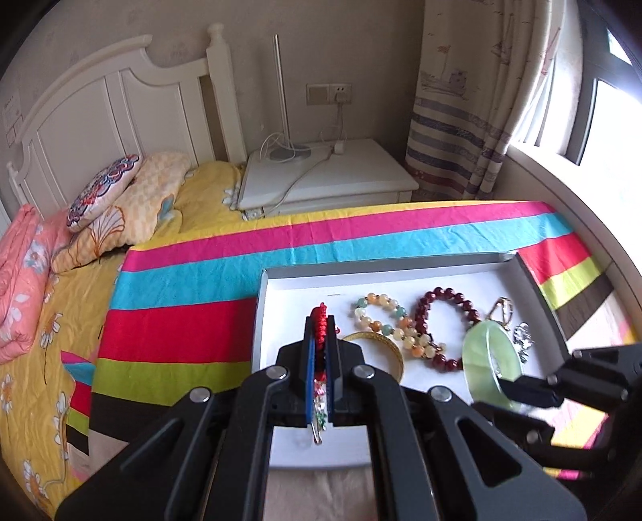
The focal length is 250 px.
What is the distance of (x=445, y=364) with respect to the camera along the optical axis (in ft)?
0.584

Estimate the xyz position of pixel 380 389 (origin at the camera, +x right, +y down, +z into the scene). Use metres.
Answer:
(0.019, 0.040, 0.070)

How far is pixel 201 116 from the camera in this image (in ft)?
2.412

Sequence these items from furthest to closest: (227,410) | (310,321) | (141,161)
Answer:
(141,161), (310,321), (227,410)

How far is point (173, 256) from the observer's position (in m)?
0.293

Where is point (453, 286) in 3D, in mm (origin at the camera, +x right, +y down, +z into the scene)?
(144, 24, 240)

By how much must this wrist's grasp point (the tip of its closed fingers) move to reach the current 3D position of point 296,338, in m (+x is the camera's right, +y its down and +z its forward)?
(-0.020, 0.032, 0.081)

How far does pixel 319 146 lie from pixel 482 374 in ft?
3.068

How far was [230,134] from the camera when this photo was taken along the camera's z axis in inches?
31.83

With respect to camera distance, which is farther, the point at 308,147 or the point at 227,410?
the point at 308,147

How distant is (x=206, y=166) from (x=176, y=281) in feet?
2.383

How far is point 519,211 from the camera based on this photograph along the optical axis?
0.342m

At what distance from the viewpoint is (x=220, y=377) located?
18.9cm

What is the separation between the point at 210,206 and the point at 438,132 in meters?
0.736

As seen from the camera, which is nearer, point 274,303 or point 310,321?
point 310,321

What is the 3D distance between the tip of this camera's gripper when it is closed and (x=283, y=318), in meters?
0.101

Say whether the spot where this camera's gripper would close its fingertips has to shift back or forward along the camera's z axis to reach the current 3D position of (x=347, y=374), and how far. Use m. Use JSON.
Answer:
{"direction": "back", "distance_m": 0.050}

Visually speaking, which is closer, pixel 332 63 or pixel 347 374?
pixel 347 374

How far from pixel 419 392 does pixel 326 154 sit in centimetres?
87.3

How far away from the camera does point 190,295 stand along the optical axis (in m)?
0.250

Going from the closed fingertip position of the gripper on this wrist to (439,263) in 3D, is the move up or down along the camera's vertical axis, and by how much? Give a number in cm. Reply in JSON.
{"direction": "up", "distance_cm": 3.5}

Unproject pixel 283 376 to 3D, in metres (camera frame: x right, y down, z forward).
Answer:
(-0.013, 0.039, 0.079)

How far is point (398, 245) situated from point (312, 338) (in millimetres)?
218

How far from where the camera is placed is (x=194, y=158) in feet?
2.783

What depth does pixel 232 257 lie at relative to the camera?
0.286m

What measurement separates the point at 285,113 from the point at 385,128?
0.437 metres

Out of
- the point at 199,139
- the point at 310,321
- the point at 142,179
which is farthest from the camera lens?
the point at 199,139
